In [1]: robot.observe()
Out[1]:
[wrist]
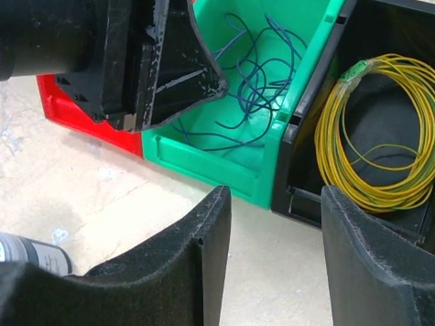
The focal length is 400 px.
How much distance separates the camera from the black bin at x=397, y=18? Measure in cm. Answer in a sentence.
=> The depth of the black bin at x=397, y=18 is 28.5 cm.
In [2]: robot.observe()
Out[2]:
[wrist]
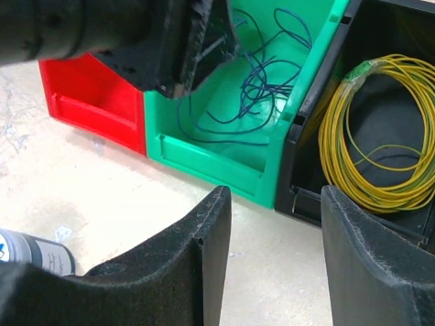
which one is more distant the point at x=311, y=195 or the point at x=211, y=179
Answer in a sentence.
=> Comparing the point at x=311, y=195 with the point at x=211, y=179, the object at greater depth is the point at x=211, y=179.
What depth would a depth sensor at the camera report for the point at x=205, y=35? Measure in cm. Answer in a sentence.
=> The distance from the camera to the point at x=205, y=35 is 24.2 cm.
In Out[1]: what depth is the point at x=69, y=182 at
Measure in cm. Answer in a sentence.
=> Along the camera's viewing axis, the point at x=69, y=182 is 40.9 cm out.
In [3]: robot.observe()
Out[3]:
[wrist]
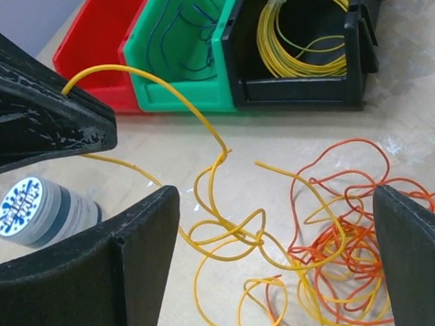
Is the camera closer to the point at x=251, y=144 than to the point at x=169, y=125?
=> yes
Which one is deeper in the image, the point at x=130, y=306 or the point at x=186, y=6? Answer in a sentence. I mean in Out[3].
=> Of the point at x=186, y=6 and the point at x=130, y=306, the one with the larger depth is the point at x=186, y=6.
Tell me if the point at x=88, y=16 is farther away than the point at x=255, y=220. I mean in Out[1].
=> no
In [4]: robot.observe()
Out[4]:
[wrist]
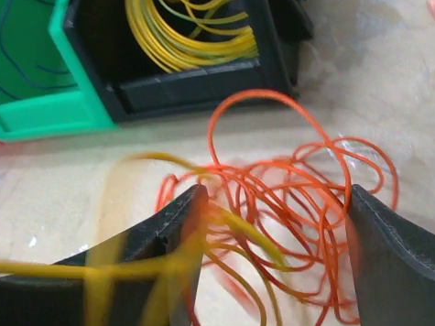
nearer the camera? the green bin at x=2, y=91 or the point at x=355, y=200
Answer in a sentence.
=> Of the green bin at x=2, y=91 and the point at x=355, y=200, the camera is closer to the point at x=355, y=200.
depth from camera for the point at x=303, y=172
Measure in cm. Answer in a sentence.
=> From where the picture was taken, the point at x=303, y=172 is about 20.3 cm away.
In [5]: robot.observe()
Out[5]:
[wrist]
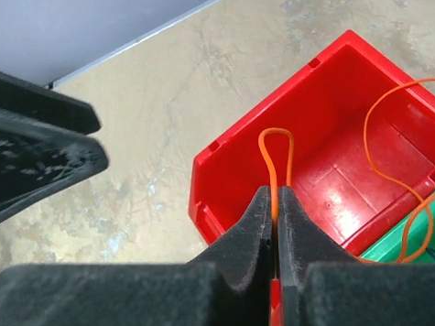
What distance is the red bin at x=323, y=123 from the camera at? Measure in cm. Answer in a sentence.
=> From where the picture was taken, the red bin at x=323, y=123 is about 30.4 cm away.
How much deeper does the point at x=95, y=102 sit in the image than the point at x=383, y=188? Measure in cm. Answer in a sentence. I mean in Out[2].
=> Taking the point at x=383, y=188 as the reference, the point at x=95, y=102 is farther away by 14.3 cm.
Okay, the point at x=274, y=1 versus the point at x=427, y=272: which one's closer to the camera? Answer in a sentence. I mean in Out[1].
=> In the comparison between the point at x=274, y=1 and the point at x=427, y=272, the closer to the camera is the point at x=427, y=272.
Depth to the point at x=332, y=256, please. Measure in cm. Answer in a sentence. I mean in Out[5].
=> From the lens, the point at x=332, y=256 is about 8.0 cm away.
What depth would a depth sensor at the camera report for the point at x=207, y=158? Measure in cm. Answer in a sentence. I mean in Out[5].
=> Judging by eye, the point at x=207, y=158 is 27.4 cm from the camera.
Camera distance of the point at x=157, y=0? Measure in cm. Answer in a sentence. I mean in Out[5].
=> From where the picture was taken, the point at x=157, y=0 is about 49.3 cm away.
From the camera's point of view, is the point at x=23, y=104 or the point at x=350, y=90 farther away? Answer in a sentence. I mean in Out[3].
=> Between the point at x=350, y=90 and the point at x=23, y=104, the one lying at greater depth is the point at x=350, y=90.
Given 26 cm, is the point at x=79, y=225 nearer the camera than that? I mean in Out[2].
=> no
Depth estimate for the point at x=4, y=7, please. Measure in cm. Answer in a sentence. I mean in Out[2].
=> The range from the camera to the point at x=4, y=7 is 14.4 cm.
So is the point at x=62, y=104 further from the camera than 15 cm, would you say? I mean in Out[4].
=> yes
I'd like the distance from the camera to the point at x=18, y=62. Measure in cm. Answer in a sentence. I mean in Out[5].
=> Looking through the camera, the point at x=18, y=62 is about 54.6 cm away.
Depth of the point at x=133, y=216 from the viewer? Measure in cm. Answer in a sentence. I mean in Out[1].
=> The image puts the point at x=133, y=216 at a depth of 37.3 cm.
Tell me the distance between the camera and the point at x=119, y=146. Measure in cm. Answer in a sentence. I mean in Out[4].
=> From the lens, the point at x=119, y=146 is about 29.9 cm away.
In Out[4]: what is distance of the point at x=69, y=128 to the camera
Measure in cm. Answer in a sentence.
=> The camera depth at the point at x=69, y=128 is 28.2 cm.
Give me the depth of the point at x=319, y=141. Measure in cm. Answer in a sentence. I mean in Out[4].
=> The depth of the point at x=319, y=141 is 21.3 cm.
